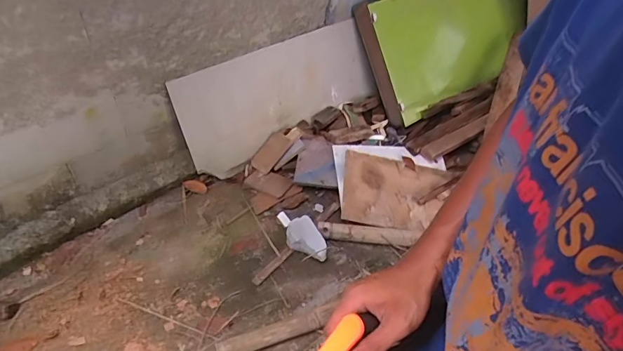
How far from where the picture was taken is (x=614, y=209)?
0.650 ft

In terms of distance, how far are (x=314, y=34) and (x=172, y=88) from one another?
0.676 m

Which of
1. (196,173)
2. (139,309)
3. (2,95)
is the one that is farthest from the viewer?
(196,173)

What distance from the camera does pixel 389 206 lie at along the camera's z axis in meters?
1.669

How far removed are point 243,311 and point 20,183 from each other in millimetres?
841

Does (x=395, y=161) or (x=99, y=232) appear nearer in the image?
(x=99, y=232)

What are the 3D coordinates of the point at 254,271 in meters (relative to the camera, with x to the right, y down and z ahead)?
(-0.203, 0.340, 1.500)

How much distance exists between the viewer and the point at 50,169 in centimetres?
143.2

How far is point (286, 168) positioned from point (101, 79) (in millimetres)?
765

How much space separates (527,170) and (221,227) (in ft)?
4.672

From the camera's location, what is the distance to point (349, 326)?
15.66 inches

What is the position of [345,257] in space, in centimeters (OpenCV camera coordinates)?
(12.5, 30.3, 155.3)

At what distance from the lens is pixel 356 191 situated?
1.681 metres

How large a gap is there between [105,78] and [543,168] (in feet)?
4.633

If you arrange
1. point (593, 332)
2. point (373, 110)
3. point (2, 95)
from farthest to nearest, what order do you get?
1. point (373, 110)
2. point (2, 95)
3. point (593, 332)

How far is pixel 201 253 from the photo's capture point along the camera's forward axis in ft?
5.044

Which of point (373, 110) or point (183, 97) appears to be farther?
point (373, 110)

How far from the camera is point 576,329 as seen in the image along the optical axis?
0.241 m

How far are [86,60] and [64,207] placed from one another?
0.556 metres

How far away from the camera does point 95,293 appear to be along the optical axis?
1397mm

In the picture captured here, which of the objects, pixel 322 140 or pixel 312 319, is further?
pixel 322 140

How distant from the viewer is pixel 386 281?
1.395 feet

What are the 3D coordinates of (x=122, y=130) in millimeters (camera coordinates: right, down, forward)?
(-683, -164, 1528)
